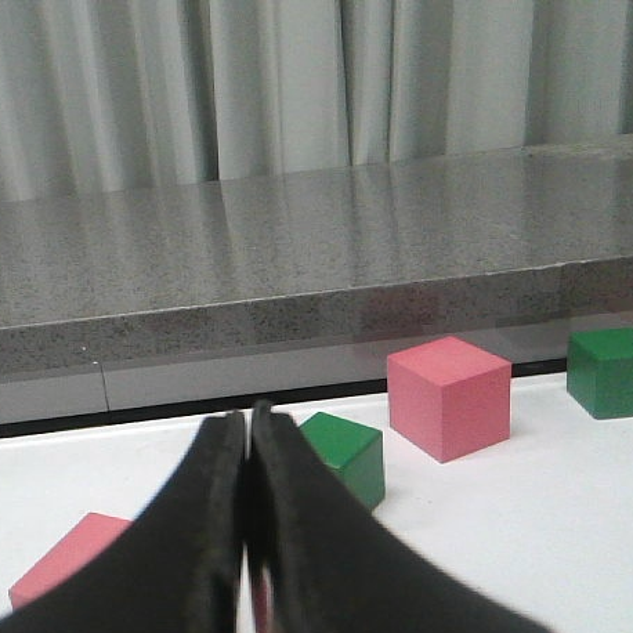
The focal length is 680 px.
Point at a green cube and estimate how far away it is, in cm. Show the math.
Location: (344, 454)
Opposite edges: (320, 412), (385, 483)
Apparent span = √((385 - 320)² + (483 - 412)²) = 96 px
True span ≈ 5.9 cm
Distance from the camera = focal length · true span / apparent span = 680 · 5.9 / 96 = 41.8 cm
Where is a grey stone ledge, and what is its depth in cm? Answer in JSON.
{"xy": [217, 277], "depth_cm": 60.3}
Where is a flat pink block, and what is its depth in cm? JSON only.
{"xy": [67, 557], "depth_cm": 32.6}
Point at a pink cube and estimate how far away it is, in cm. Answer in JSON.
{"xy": [448, 398], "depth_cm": 45.2}
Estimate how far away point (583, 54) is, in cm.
114.5
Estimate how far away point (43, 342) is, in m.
0.537
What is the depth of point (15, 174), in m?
1.120
